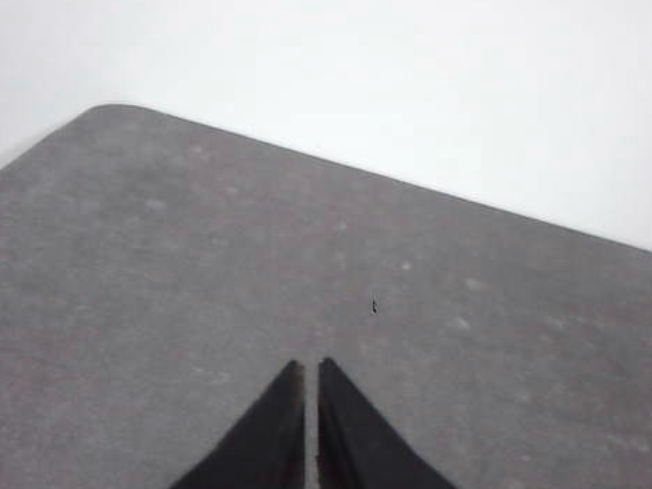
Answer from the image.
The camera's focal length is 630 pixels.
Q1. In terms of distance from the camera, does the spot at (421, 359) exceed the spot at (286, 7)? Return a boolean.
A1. false

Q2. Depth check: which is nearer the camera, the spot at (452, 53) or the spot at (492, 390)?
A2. spot at (492, 390)

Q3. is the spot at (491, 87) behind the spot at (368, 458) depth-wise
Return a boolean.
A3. true

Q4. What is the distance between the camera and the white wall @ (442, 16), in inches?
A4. 26.5

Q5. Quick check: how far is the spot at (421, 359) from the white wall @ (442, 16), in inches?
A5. 15.0

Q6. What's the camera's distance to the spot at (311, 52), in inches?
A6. 27.7

